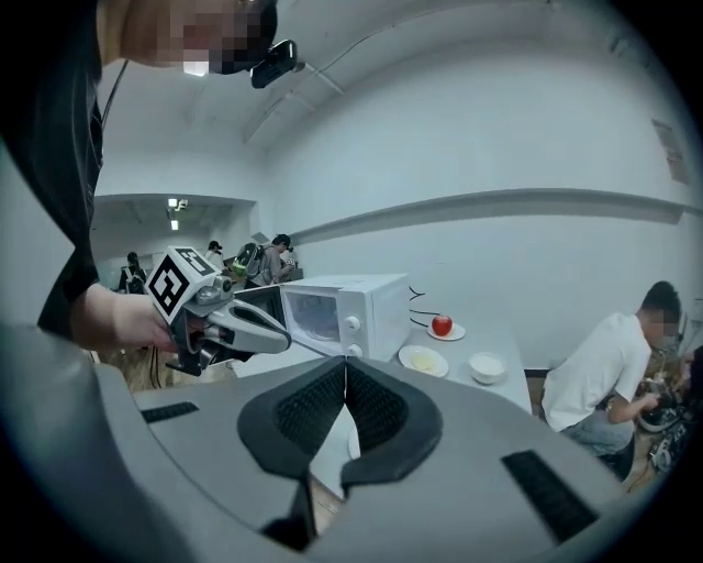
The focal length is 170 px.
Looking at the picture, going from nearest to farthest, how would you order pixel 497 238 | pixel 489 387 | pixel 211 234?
pixel 489 387 → pixel 497 238 → pixel 211 234

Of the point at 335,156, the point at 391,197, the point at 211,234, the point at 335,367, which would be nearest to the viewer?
the point at 335,367

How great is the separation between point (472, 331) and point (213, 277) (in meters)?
0.82

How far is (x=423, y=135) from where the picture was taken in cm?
103.0

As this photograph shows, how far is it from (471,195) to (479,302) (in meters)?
0.82

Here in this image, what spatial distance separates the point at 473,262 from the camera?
1.09 m

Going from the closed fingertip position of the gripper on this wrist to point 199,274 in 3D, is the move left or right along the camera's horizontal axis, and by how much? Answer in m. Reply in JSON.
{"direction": "left", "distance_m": 0.184}

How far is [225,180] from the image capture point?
2058 mm

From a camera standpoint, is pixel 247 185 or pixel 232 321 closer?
pixel 232 321

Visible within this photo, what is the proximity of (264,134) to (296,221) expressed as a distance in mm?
1720

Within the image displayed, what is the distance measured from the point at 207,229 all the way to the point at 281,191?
358.4 centimetres

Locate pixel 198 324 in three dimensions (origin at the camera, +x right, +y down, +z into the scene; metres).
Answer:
(-0.178, 0.055, 0.151)

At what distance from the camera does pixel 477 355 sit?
365mm

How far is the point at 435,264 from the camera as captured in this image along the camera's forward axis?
4.221 ft

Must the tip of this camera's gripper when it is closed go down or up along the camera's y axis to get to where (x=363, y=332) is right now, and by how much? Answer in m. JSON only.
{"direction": "down", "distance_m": 0.075}

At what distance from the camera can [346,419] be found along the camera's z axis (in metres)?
0.29

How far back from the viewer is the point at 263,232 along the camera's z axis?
2.63 metres

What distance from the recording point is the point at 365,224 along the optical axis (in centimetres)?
165.9

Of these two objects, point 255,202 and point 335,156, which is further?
point 255,202

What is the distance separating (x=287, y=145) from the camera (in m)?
2.11

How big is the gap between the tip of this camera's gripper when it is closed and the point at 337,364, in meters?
0.008

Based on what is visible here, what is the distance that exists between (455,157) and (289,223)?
7.208 feet

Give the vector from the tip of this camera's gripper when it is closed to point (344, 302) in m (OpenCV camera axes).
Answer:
(-0.005, 0.008, 0.297)

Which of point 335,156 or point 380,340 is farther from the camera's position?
point 335,156

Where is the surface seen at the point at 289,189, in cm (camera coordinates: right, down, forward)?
(-89.0, -131.7, 221.9)

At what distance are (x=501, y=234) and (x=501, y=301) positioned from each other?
0.50 metres

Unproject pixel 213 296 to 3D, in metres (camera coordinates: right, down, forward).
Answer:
(-0.173, 0.023, 0.176)
